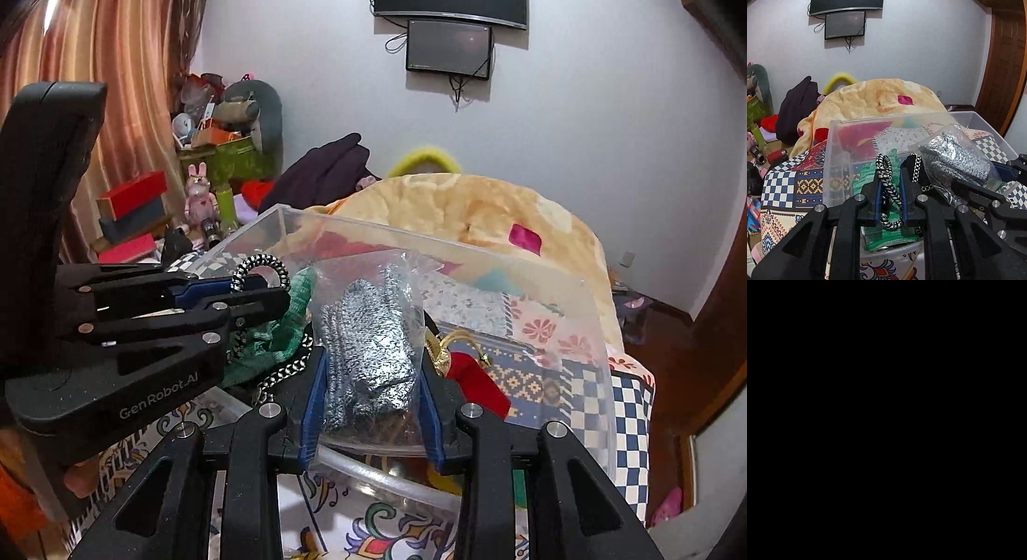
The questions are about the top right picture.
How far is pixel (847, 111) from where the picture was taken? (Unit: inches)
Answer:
24.0in
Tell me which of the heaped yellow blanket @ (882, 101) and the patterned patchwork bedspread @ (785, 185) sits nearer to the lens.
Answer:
The patterned patchwork bedspread
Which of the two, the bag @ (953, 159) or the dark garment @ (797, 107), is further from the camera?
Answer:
The dark garment
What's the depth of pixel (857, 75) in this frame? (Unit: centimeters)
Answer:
129.7cm
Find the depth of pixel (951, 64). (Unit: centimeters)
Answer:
144.9cm
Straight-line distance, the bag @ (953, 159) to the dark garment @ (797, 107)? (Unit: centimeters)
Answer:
73.3cm
